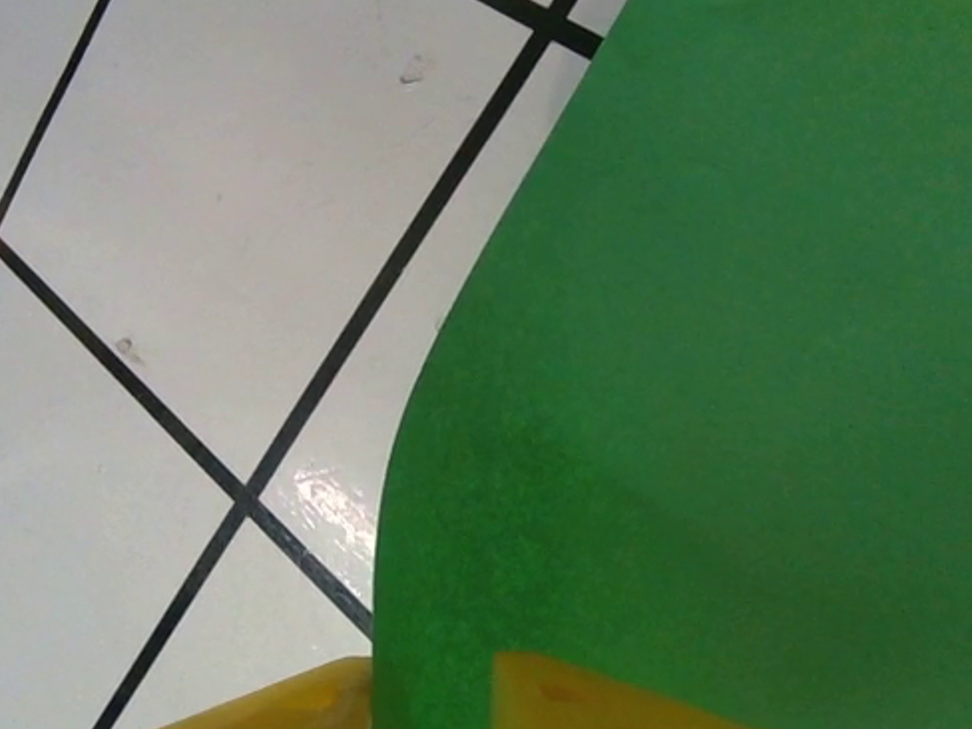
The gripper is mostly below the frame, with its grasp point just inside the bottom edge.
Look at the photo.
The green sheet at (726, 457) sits 49 millimeters from the gripper's fingertips.
